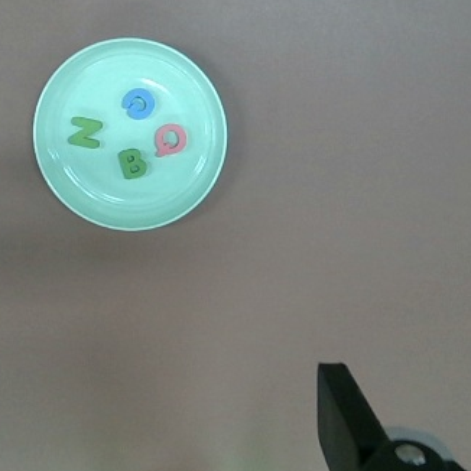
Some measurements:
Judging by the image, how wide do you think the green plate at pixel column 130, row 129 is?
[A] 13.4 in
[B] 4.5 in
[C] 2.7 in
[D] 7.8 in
[D] 7.8 in
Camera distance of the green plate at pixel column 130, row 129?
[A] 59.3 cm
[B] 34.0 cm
[A] 59.3 cm
